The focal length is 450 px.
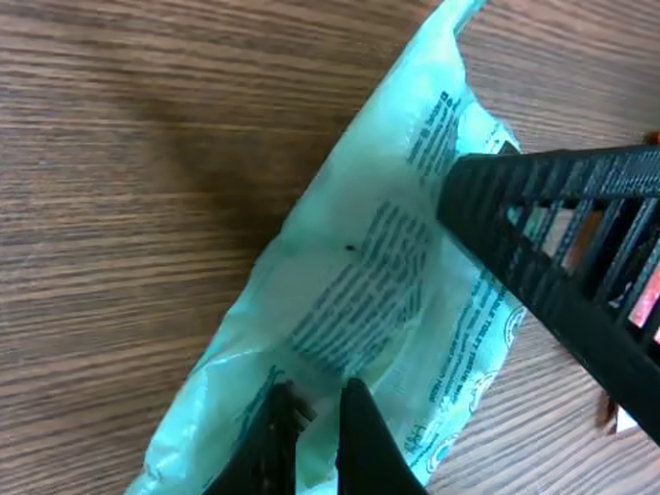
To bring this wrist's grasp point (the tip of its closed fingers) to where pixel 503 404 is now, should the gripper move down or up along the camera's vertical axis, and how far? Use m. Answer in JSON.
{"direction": "down", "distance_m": 0.030}

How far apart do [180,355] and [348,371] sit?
40mm

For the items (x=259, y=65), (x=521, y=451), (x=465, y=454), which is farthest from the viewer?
(x=521, y=451)

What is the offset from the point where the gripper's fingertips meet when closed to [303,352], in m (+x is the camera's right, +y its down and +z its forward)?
(-0.002, -0.013, -0.008)

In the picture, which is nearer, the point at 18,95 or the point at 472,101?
the point at 18,95

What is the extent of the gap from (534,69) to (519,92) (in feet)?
0.033

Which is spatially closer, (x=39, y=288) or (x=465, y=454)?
(x=39, y=288)

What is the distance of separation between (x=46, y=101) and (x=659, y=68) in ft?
0.751

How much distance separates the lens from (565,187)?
0.290ft

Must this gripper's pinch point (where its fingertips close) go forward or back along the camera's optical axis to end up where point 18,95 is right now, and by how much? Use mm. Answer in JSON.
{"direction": "back", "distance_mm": 18}

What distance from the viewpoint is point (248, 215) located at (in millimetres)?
105

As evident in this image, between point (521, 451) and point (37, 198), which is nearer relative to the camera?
point (37, 198)

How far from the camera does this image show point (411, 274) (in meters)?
0.097

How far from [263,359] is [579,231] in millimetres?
67

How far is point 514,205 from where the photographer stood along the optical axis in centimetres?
9.6

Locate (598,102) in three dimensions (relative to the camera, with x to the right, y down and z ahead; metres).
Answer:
(0.104, -0.056, 0.174)

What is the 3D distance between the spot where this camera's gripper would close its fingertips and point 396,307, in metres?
0.027

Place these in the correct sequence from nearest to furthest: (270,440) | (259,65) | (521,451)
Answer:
1. (270,440)
2. (259,65)
3. (521,451)

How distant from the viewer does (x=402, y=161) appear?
0.093 m

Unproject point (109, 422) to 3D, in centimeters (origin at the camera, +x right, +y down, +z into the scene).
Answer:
(-4.9, 3.9, 9.7)

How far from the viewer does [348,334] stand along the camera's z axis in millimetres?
91

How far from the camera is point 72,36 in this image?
0.261ft

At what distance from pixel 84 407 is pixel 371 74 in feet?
0.341

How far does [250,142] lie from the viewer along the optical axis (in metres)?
0.102

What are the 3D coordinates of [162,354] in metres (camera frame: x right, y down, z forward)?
(-0.038, 0.024, 0.101)

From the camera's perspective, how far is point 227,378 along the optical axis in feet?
0.279
